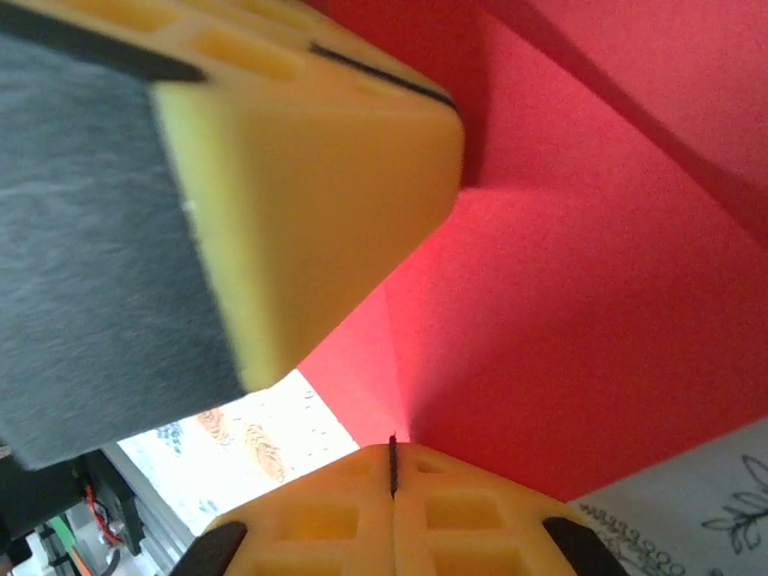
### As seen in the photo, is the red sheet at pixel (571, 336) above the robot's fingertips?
yes

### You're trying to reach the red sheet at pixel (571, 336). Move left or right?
right

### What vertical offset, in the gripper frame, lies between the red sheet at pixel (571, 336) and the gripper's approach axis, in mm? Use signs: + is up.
36

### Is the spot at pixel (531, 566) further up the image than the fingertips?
no

